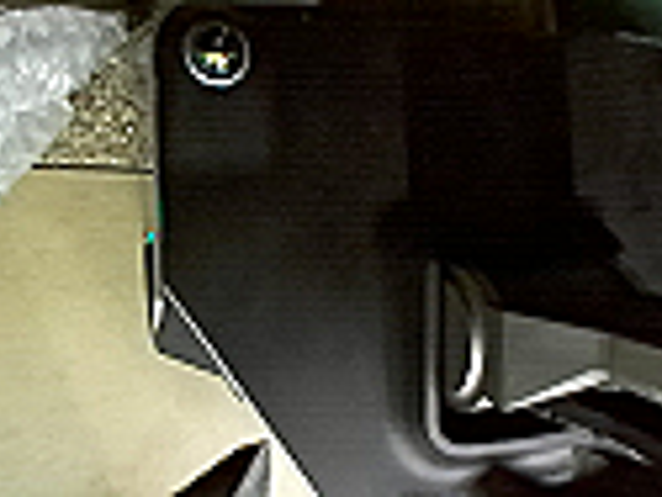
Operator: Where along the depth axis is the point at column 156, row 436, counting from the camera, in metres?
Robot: 0.698 metres
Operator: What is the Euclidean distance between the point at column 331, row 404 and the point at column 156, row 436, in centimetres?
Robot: 40.1 centimetres
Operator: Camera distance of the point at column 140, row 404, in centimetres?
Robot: 68.8 centimetres
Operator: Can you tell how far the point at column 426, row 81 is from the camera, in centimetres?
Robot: 47.4 centimetres
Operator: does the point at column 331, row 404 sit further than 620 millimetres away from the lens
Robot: no
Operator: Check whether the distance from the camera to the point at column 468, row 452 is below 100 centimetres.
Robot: yes
